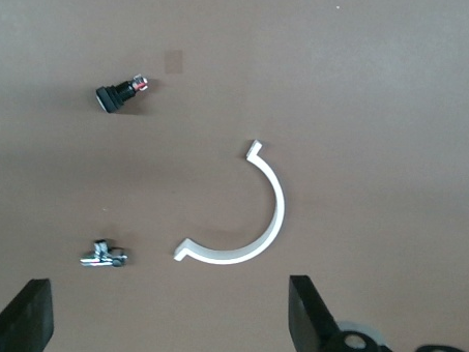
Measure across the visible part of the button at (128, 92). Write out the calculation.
True span ≈ 6.4 cm
Edge pixels: (98, 102), (147, 87)
Apparent span = √((147 - 98)² + (102 - 87)²) = 51 px
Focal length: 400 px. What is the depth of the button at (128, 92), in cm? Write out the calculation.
Distance from the camera = focal length × true span / apparent span = 400 × 6.4 / 51 = 50.2 cm
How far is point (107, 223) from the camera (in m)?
0.562
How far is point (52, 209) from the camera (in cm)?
56.4
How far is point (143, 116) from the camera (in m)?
0.535
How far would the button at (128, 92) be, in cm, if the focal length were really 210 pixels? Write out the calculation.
Distance from the camera = focal length × true span / apparent span = 210 × 6.4 / 51 = 26.4 cm
